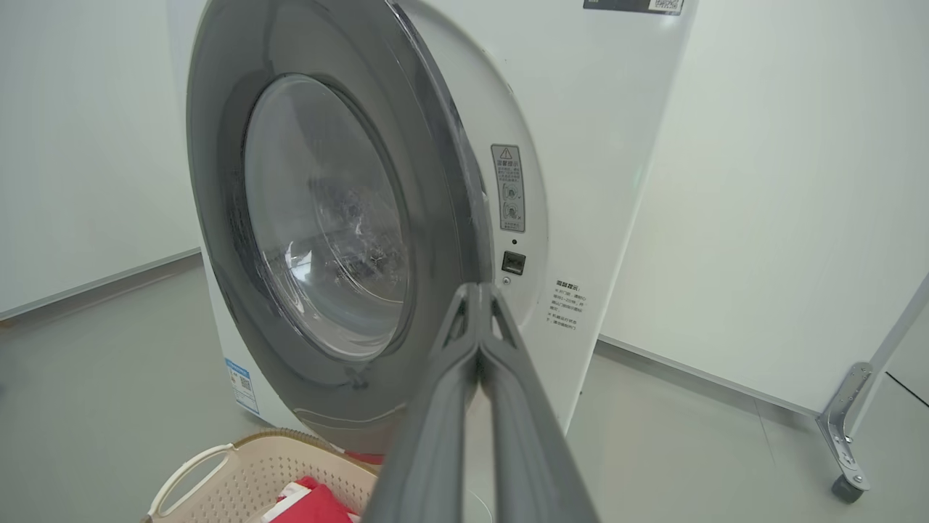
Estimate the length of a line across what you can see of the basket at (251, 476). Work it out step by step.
True span ≈ 22.6 cm
Edge pixels: (165, 483), (369, 468)
Span in pixels = √((369 − 165)² + (483 − 468)²) = 205 px
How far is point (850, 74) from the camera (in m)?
0.54
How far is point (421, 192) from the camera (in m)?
0.22
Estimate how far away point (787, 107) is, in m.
0.59
